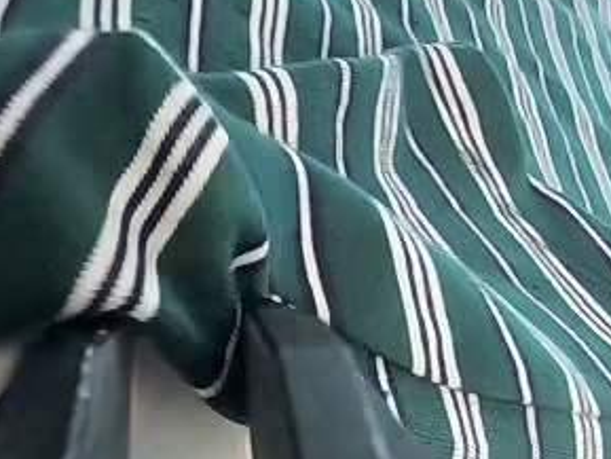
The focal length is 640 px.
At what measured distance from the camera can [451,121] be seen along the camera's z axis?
181 mm

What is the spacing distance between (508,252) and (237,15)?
9.2 centimetres

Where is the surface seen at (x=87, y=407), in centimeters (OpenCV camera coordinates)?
(-2.2, 1.8, 6.2)

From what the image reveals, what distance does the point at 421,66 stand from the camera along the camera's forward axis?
0.180m

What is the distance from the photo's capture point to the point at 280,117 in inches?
5.41

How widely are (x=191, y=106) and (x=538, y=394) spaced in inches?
3.55

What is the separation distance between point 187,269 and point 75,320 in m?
0.017

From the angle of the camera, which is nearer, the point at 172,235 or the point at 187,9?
the point at 172,235

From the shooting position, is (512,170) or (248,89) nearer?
(248,89)

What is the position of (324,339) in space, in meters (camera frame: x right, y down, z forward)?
(0.002, 0.013, 0.074)

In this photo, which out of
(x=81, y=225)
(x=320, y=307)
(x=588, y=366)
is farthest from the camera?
(x=588, y=366)

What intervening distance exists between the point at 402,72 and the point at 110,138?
0.368ft

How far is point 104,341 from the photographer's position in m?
0.069

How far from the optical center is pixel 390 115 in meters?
0.166

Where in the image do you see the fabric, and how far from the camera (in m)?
(13,193), 0.070 m

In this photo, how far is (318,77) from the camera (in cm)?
15.2

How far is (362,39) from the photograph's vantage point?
19.1 cm

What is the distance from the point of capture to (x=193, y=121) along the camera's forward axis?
8.5 cm
